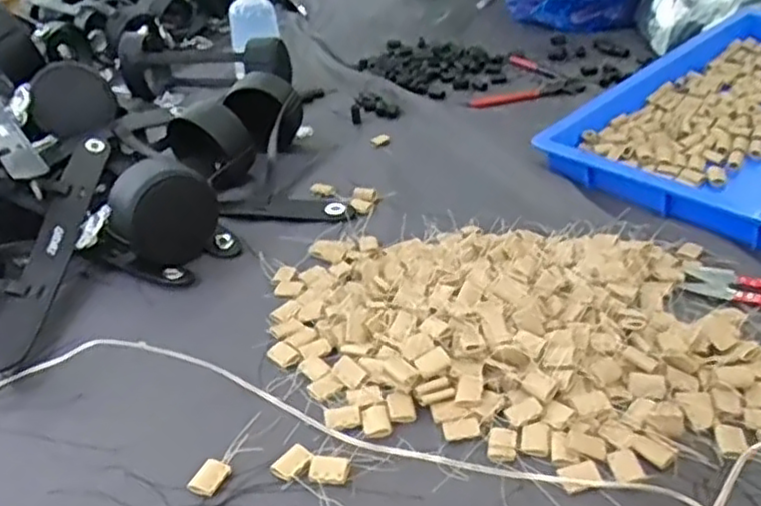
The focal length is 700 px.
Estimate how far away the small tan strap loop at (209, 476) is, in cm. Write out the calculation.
Edges: (224, 461), (196, 495)
True size ≈ 2.3 cm
Apparent size = √((224 − 196)² + (495 − 461)²) = 44 px
Depth = focal length × true size ÷ apparent size = 700 × 2.3 ÷ 44 = 36.6 cm
